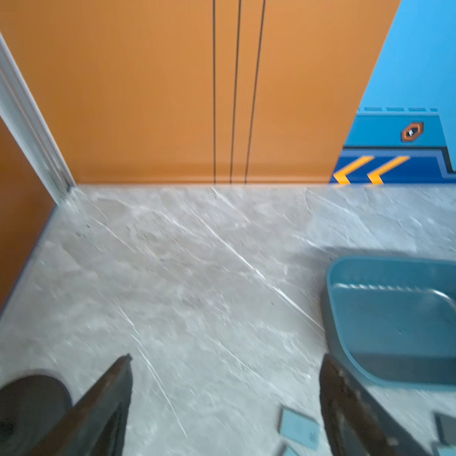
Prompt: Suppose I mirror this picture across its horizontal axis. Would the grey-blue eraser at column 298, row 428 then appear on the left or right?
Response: right

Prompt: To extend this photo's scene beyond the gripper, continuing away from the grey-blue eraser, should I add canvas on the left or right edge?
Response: left

